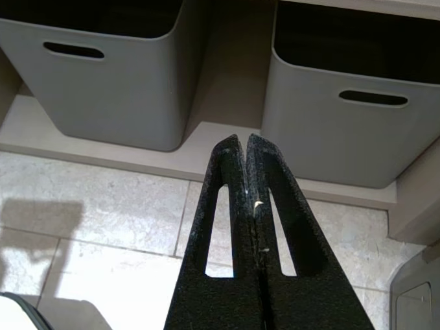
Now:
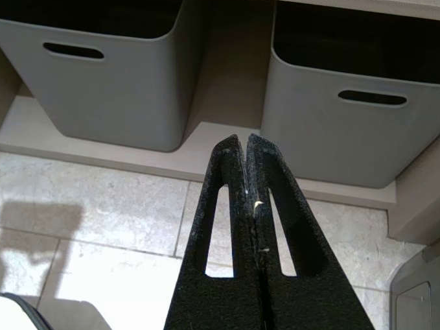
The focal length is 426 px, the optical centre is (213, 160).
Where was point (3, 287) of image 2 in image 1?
[3, 286]
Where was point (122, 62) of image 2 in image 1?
[123, 62]
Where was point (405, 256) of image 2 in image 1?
[405, 256]
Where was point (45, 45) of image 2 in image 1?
[45, 44]
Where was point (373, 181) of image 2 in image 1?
[374, 182]
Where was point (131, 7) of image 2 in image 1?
[132, 6]
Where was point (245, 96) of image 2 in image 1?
[246, 96]
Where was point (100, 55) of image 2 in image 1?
[101, 54]
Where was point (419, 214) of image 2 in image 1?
[420, 214]
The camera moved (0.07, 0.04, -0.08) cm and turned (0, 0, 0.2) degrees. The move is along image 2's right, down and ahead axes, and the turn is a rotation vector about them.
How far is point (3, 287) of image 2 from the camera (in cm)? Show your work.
In image 1: (3, 286)
Lens distortion: small
With the camera's turn undone = (3, 286) rotated by (0, 0, -0.2) degrees = (3, 287)
Parallax in x = 3 - 3 = 0 px, too small to triangulate
Estimated depth: about 69.6 cm
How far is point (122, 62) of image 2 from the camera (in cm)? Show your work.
In image 1: (123, 62)
Lens distortion: small
With the camera's turn undone = (123, 62) rotated by (0, 0, -0.2) degrees = (123, 62)
Parallax in x = 123 - 122 = 1 px, too small to triangulate
Estimated depth: about 54.4 cm
